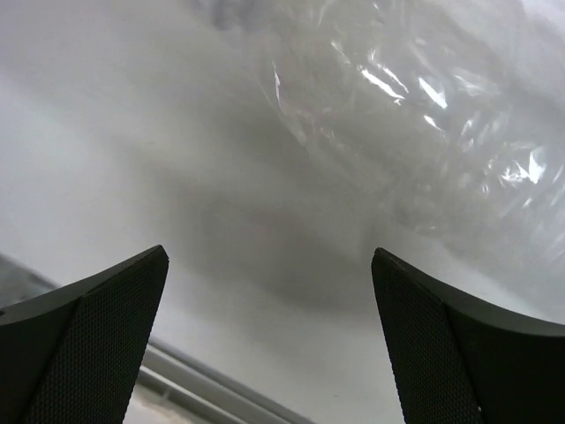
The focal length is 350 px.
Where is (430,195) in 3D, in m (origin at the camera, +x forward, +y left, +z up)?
(0.146, -0.063, 0.009)

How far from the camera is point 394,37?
121mm

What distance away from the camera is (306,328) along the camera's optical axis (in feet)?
0.647

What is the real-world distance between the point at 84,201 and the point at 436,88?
0.579 ft

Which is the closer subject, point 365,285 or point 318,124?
point 318,124

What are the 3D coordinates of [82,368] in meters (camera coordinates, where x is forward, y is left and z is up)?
(0.089, 0.052, -0.039)

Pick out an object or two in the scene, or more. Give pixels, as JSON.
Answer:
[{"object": "clear unlabelled bottle", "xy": [424, 106]}]

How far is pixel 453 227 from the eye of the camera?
151 mm

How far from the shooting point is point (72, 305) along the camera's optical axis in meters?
0.086

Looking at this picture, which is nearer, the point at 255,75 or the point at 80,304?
the point at 80,304

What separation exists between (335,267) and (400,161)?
0.061 metres

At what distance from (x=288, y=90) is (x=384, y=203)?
0.207 ft

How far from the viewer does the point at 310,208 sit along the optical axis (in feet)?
0.524

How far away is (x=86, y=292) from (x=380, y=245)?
121 millimetres

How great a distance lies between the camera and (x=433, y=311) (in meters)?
0.091

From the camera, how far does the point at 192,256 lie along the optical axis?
187 mm

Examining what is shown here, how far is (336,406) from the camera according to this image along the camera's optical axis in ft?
0.747

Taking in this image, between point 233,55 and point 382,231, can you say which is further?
point 382,231
